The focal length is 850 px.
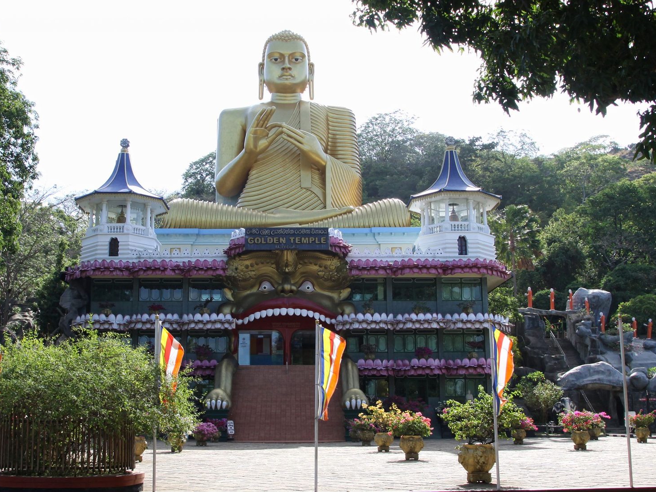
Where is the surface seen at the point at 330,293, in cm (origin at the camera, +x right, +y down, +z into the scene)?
(9, 194, 3456)

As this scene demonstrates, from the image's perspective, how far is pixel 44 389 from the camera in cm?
1401

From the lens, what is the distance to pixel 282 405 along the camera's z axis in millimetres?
30717

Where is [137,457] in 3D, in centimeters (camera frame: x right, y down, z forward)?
(-443, 490, 1972)

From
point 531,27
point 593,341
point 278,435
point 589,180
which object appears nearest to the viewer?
point 531,27

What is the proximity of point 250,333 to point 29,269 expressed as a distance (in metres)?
14.7

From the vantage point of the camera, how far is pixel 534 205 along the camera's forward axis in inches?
2857

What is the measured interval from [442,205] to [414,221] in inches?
692

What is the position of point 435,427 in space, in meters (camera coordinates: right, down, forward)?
(4.12, 6.99, 32.69)

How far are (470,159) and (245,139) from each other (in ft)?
139

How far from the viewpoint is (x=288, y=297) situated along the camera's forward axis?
3406cm

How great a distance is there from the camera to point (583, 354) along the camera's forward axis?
46.4 meters

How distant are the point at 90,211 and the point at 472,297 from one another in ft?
54.4

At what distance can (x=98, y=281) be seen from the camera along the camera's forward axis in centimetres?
3493

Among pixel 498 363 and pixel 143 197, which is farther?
pixel 143 197

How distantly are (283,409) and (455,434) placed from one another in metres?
12.9

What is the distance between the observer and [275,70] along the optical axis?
40748 mm

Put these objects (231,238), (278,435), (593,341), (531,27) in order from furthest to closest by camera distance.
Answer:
(593,341), (231,238), (278,435), (531,27)

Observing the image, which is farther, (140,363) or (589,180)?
(589,180)

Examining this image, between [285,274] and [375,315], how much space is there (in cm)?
393

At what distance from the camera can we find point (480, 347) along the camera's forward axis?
3491cm

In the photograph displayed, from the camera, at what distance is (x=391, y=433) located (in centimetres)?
2355

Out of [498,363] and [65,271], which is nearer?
[498,363]
